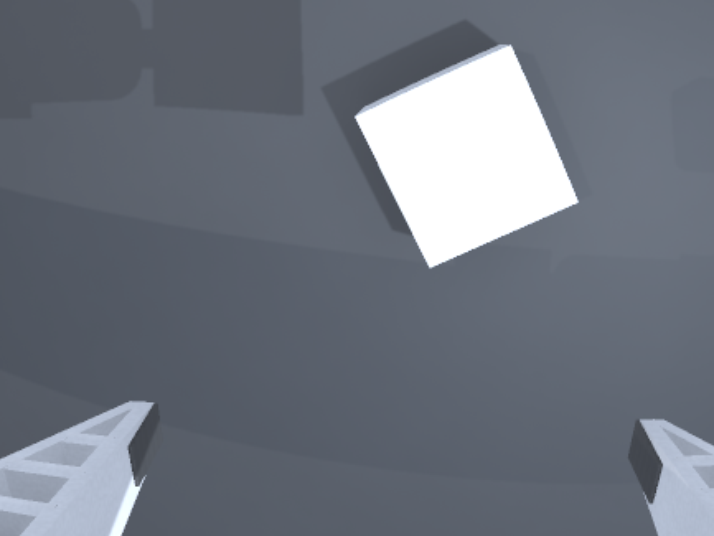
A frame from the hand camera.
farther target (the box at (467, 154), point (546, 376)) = Point (546, 376)
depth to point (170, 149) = 304 millimetres
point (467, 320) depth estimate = 317 millimetres
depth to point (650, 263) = 300 millimetres
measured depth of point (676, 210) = 291 millimetres
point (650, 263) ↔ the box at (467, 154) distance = 111 millimetres
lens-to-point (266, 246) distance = 314 millimetres
